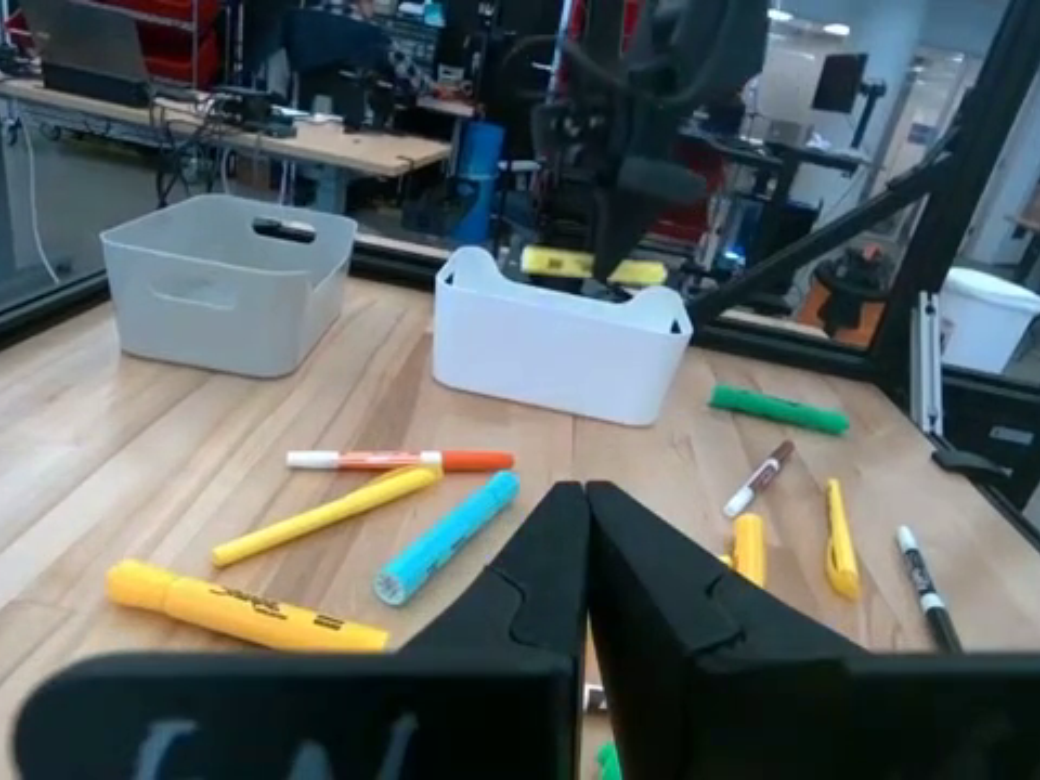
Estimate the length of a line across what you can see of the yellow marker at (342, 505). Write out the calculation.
Physical size ≈ 13.1 cm
Edge pixels: (213, 560), (433, 468)
Apparent size = √((433 − 213)² + (560 − 468)²) = 238 px
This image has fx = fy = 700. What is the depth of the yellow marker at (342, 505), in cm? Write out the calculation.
Depth = focal length × physical size / apparent size = 700 × 13.1 / 238 = 38.5 cm
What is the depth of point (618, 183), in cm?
50.3
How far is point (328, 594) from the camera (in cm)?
32.2
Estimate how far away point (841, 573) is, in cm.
40.0
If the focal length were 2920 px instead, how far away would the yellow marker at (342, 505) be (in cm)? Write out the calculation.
Depth = focal length × physical size / apparent size = 2920 × 13.1 / 238 = 160.7 cm
